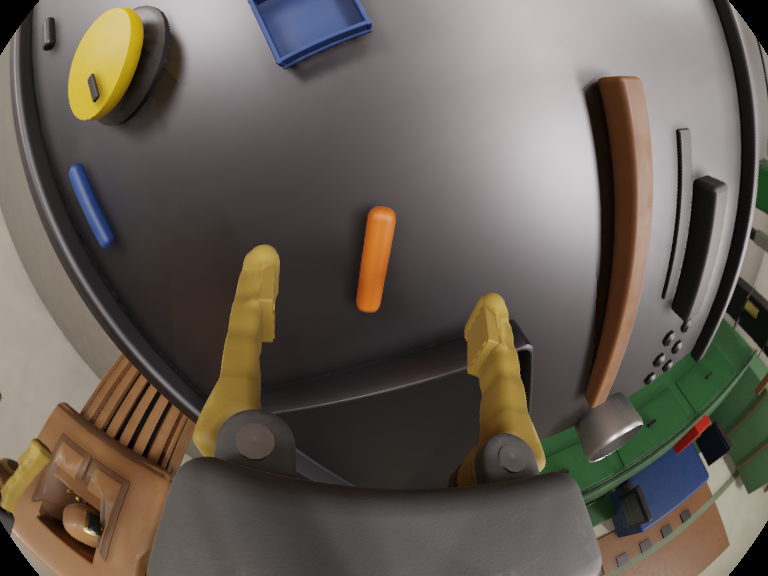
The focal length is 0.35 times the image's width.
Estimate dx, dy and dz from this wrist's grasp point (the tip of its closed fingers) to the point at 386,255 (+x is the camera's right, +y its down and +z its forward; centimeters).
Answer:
(0.4, -2.4, 4.2)

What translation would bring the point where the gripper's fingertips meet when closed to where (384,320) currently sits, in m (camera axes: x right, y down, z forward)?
(0.003, 0.025, 0.091)

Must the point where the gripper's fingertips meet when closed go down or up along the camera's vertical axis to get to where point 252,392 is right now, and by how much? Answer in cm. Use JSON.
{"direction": "down", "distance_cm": 2.5}

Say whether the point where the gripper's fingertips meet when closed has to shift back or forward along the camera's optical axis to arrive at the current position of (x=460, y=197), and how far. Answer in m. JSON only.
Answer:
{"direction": "forward", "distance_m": 0.037}

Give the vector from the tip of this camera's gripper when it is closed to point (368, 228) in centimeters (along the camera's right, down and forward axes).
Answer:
(-0.8, -4.0, 3.3)

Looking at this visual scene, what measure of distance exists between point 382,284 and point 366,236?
3.7cm

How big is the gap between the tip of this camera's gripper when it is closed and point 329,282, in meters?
0.081

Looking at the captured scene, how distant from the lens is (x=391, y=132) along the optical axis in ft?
0.492

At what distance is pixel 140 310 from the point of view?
0.218 metres

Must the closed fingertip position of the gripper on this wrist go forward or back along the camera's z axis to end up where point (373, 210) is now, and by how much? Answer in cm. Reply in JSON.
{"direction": "forward", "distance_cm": 2.9}

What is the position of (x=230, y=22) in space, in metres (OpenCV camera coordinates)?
(-0.103, -0.179, 0.097)

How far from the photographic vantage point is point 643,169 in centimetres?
12.4

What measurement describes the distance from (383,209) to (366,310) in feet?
0.247

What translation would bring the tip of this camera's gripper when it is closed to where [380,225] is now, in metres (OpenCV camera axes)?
(0.000, -0.041, 0.029)

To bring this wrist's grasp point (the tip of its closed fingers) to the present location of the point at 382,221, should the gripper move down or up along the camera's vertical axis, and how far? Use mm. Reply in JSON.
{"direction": "up", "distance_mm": 43}

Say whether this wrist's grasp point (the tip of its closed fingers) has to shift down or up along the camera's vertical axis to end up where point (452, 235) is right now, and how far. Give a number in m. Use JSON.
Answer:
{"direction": "up", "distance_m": 0.040}

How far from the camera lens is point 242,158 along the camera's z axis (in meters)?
0.153

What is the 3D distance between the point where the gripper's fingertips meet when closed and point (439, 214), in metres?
0.080

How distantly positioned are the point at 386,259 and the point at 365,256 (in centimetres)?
1.4

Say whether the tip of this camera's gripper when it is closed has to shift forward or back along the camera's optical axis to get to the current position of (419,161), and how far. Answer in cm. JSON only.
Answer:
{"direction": "forward", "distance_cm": 2.5}
